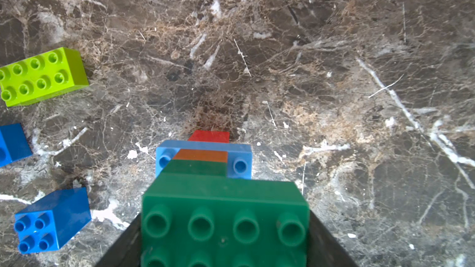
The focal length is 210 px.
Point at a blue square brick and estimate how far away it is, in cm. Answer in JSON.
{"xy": [51, 220], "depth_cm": 16.5}
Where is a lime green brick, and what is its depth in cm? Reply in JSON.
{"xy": [43, 76], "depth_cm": 17.6}
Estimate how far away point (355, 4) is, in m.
0.183
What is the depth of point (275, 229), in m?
0.078
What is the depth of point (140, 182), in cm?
20.0
